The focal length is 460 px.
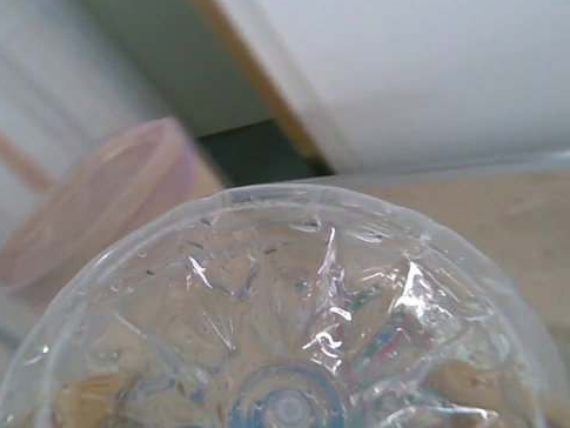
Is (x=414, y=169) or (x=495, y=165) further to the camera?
(x=414, y=169)

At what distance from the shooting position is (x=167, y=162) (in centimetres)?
46.2

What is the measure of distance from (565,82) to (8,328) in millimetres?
882

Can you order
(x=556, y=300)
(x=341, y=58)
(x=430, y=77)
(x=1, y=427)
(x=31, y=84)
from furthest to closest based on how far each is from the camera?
(x=31, y=84), (x=341, y=58), (x=430, y=77), (x=556, y=300), (x=1, y=427)

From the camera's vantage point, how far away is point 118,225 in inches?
16.68

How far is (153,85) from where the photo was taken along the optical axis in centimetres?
90.5

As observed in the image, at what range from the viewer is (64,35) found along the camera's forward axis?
81.2 centimetres

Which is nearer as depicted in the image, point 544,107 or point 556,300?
point 556,300

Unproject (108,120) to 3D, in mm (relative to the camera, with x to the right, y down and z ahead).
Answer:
(-330, -174, 864)

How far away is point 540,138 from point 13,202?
0.813 metres

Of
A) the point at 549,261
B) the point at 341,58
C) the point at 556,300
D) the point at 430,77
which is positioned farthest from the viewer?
the point at 341,58

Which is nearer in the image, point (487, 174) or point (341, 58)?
point (487, 174)

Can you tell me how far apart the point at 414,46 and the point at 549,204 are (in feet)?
0.902

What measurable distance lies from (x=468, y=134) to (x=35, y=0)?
74.5 cm

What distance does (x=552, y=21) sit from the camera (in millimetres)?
526

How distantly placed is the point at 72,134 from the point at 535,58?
28.83 inches

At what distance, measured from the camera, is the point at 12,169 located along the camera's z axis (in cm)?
75.2

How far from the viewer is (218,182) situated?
53.3cm

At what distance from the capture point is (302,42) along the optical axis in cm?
72.8

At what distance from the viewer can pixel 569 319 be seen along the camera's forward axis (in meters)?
0.423

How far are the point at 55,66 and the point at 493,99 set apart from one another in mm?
712

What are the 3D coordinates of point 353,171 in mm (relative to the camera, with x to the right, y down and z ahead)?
(133, -84, 909)

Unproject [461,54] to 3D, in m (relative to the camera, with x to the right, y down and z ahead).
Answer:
(0.233, -0.211, 0.612)
